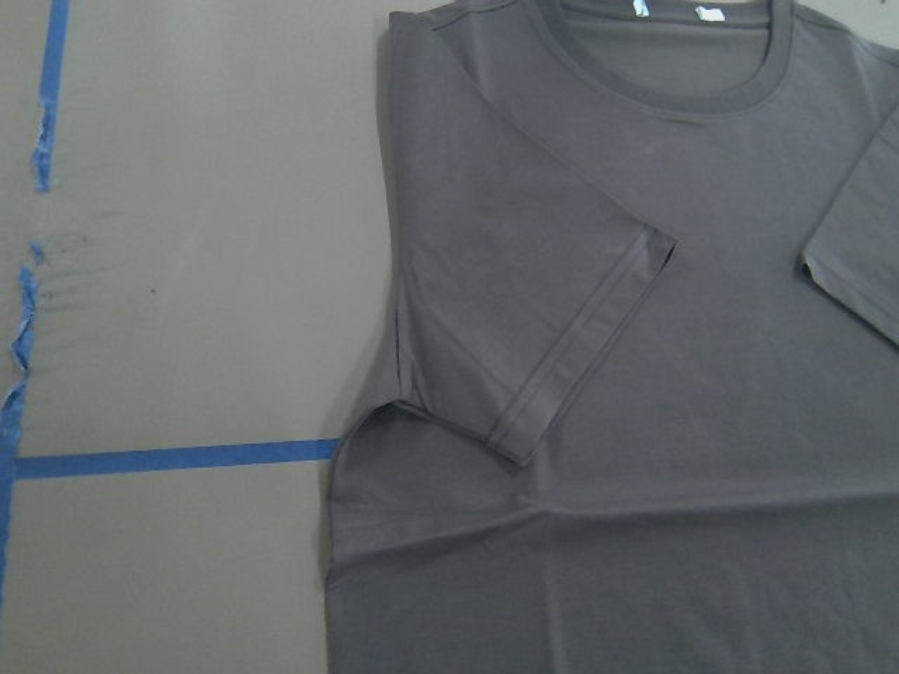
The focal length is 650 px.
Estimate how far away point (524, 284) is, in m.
0.372
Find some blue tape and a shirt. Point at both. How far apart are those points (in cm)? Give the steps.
Blue tape: pixel (301, 450), depth ~ 32.3 cm
Shirt: pixel (615, 459), depth ~ 34.6 cm
Offset across the image ~ 16.1 cm
Depth offset = 34.6 - 32.3 = 2.3 cm
Distance = sqrt(offset across the image**2 + depth offset**2) = sqrt(16.1**2 + 2.3**2) = 16.3 cm
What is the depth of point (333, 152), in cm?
38.1
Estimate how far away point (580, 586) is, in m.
0.322
